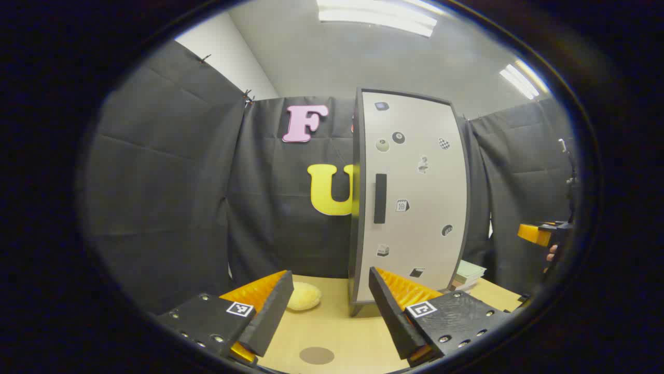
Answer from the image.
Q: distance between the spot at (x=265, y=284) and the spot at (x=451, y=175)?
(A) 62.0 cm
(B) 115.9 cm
A
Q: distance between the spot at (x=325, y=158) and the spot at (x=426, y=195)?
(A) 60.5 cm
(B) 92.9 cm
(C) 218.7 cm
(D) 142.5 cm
A
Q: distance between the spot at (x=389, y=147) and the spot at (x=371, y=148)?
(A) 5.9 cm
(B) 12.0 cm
A
